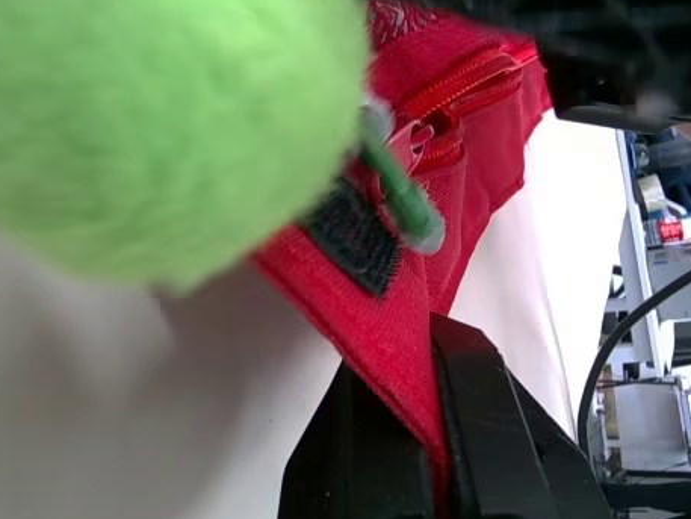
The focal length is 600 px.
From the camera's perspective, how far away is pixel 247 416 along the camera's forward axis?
0.088m

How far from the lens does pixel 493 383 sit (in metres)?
0.068

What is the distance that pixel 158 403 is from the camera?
0.251 ft

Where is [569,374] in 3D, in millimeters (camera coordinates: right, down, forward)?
(108, 56, 280)

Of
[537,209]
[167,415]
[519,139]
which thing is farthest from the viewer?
[537,209]

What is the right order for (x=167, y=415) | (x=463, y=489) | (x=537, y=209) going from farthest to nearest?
(x=537, y=209)
(x=167, y=415)
(x=463, y=489)

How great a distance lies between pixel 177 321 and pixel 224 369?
10mm

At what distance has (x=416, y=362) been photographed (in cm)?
6.8

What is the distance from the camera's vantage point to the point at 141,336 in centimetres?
7.7

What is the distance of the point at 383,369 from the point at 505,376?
0.017 meters

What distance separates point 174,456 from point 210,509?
0.033ft

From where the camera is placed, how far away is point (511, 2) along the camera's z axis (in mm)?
63

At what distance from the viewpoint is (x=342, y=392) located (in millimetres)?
69

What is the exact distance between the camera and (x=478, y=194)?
0.183 metres

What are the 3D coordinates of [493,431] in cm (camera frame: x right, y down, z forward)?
(1.6, 1.8, 6.1)

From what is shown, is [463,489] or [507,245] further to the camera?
[507,245]

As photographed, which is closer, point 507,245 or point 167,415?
point 167,415

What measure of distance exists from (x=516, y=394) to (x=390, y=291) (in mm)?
19

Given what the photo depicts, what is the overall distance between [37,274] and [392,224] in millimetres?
43

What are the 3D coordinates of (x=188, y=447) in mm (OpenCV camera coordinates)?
(-21, 26, 79)

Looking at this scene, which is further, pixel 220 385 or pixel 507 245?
pixel 507 245

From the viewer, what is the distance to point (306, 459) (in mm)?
65
